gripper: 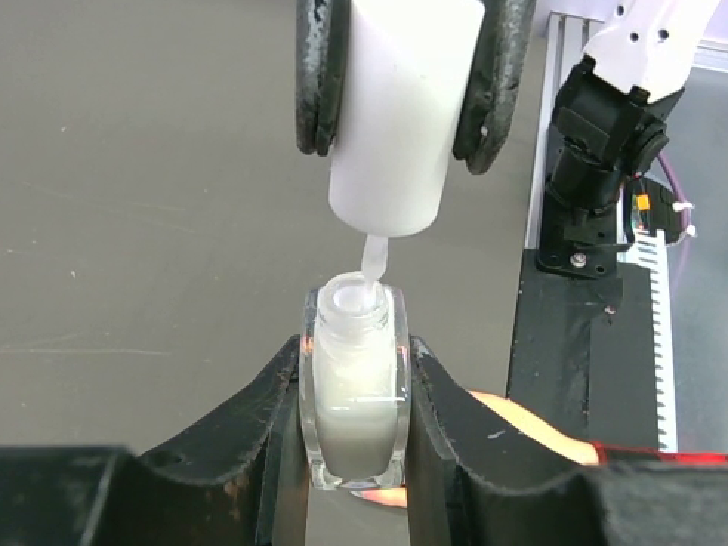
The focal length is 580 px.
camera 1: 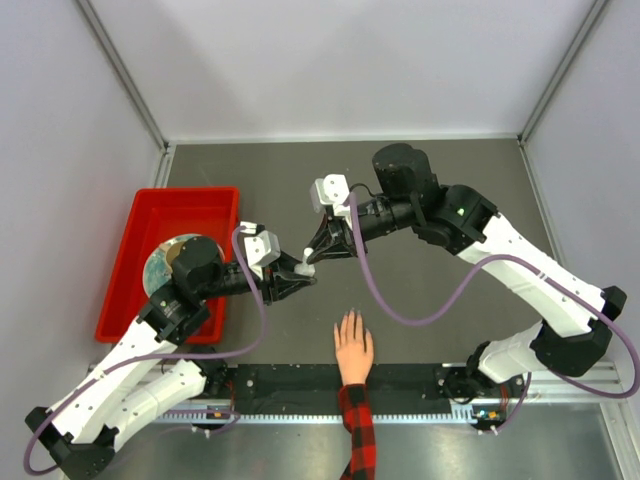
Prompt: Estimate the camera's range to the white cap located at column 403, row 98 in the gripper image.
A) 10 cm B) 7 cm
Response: B

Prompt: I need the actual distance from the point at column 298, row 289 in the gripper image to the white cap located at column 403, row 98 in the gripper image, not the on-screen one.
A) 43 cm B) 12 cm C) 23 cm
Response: A

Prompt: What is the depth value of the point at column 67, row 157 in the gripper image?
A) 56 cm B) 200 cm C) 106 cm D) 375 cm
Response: A

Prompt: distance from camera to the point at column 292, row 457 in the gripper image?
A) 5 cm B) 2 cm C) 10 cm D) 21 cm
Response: C

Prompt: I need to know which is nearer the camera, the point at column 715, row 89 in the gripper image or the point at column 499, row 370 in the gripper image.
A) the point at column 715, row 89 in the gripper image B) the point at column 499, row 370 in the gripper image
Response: B

